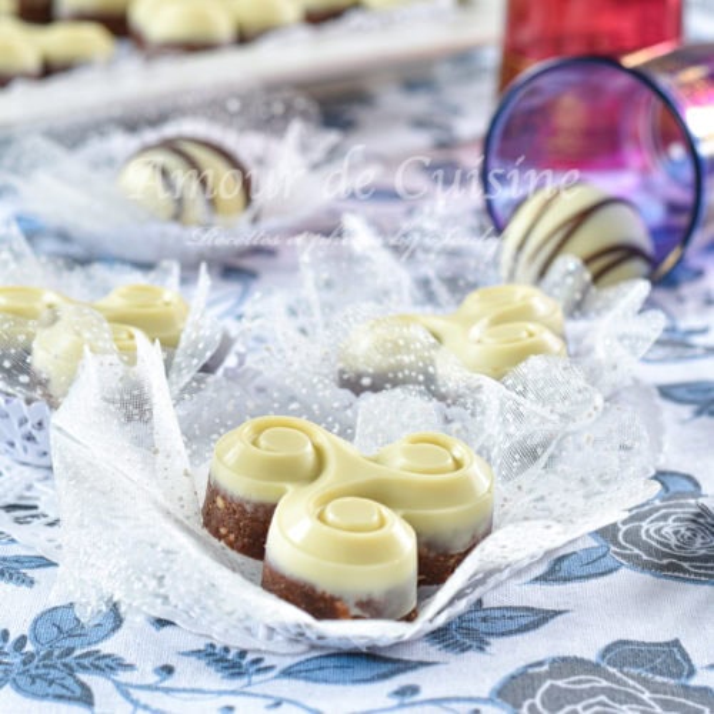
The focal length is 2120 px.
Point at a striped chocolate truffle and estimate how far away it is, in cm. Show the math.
Location: (576, 236)
Edges: (503, 234), (650, 237)
Size in pixels = √((650 − 503)² + (237 − 234)²) = 147 px
Actual size ≈ 3.1 cm
Depth = focal length × actual size / size in pixels = 2120 × 3.1 / 147 = 44.7 cm
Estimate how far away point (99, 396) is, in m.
0.34
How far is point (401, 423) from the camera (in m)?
0.36
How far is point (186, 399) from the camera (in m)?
0.36
